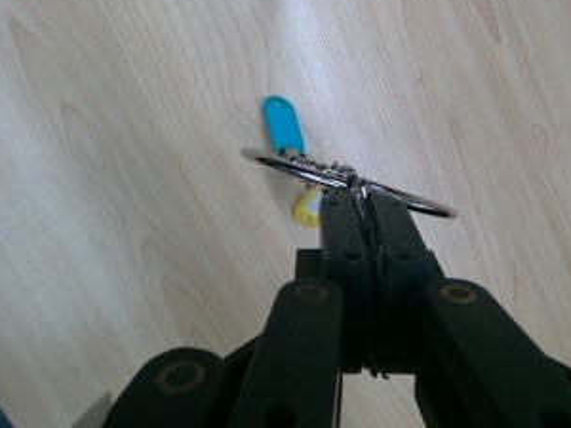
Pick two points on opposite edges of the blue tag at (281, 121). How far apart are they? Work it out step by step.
Physical size ≈ 3.4 cm
Opposite edges: (275, 95), (288, 147)
Size in the image = √((288 - 275)² + (147 - 95)²) = 54 px
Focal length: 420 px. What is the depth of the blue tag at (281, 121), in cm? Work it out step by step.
Depth = focal length · physical size / size in the image = 420 · 3.4 / 54 = 26.4 cm
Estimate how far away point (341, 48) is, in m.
0.272
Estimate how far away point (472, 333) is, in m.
0.060
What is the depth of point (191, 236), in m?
0.272
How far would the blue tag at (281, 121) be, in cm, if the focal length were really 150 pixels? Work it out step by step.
Depth = focal length · physical size / size in the image = 150 · 3.4 / 54 = 9.4 cm
